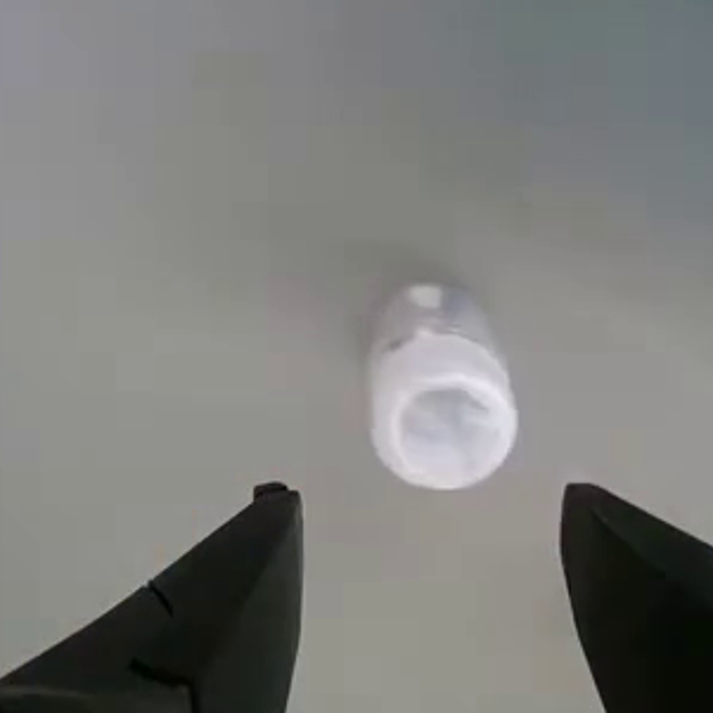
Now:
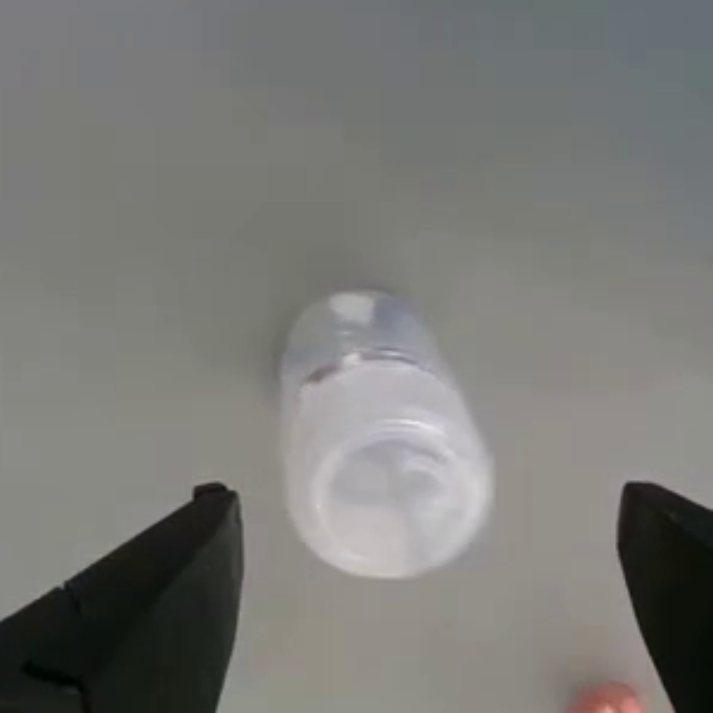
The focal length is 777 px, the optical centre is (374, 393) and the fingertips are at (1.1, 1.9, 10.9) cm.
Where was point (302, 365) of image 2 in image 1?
[383, 337]
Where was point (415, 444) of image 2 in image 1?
[468, 392]
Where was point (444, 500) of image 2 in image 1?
[488, 432]
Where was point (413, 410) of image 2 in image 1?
[466, 370]
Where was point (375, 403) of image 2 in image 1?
[437, 364]
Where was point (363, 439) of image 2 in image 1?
[428, 388]
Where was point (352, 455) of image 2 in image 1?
[419, 398]
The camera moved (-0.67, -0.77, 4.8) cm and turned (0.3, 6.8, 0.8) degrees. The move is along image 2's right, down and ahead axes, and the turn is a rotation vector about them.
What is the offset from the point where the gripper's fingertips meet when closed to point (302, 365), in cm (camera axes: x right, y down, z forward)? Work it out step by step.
Same point in image 1: (383, 337)
Lens distortion: small
Corrected for the turn = (383, 337) rotated by (-0.3, -6.8, -0.8) degrees = (290, 341)
Disparity in y = 341 - 365 = -24 px
Pixels from centre = 341 - 393 = -52 px
Depth = (focal length * move down - pixels from centre * move ahead) / disparity = (777 * (-0.77) - (-52) * 4.8) / (-24) = (-598.29 - (-249.6)) / (-24) = -348.69 / (-24) = 14.5 cm
Right of the camera = (x - centre x) * depth / focal length = (302 - 374) * 14.5 / 777 = -1.3 cm
Down from the camera = (y - centre y) * depth / focal length = (365 - 393) * 14.5 / 777 = -0.5 cm
Offset = (right, down, depth) - fingertips = (-1.3, -0.5, 14.5) - (1.1, 1.9, 10.9) = (-2.4, -2.4, 3.6) cm
Between the fingers? no
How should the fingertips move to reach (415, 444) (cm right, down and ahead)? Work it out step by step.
Same point in image 1: (468, 392)
Lens distortion: small
Corrected for the turn = (468, 392) rotated by (-0.3, -6.8, -0.8) degrees = (375, 395)
Disparity in y = 395 - 444 = -49 px
Pixels from centre = 395 - 393 = 2 px
Depth = (focal length * move down - pixels from centre * move ahead) / disparity = (777 * (-0.77) - 2 * 4.8) / (-49) = (-598.29 - 9.6) / (-49) = -607.89 / (-49) = 12.4 cm
Right of the camera = (x - centre x) * depth / focal length = (415 - 374) * 12.4 / 777 = 0.7 cm
Down from the camera = (y - centre y) * depth / focal length = (444 - 393) * 12.4 / 777 = 0.8 cm
Offset = (right, down, depth) - fingertips = (0.7, 0.8, 12.4) - (1.1, 1.9, 10.9) = (-0.4, -1.1, 1.5) cm
Between the fingers? no
